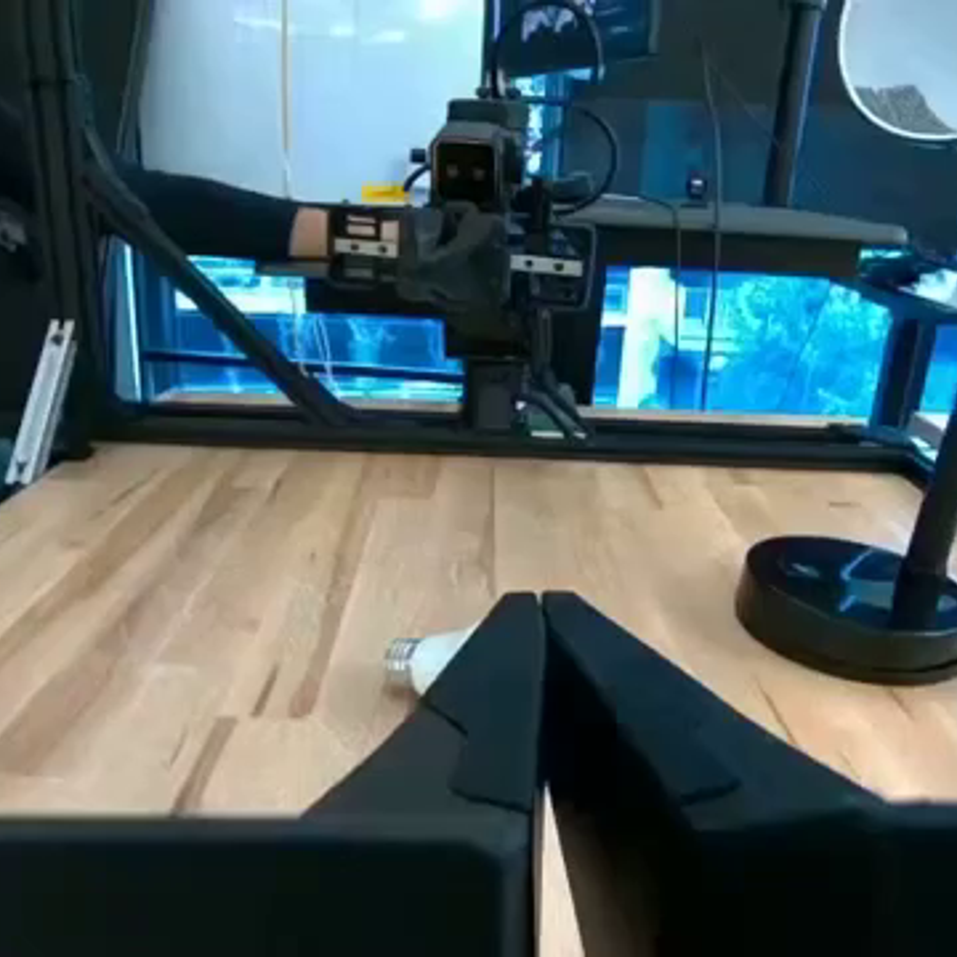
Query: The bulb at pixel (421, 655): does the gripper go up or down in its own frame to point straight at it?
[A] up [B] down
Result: [B] down
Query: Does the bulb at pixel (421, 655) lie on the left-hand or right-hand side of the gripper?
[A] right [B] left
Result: [B] left
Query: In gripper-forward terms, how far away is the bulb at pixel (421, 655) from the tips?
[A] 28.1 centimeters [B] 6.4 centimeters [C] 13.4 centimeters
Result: [A] 28.1 centimeters
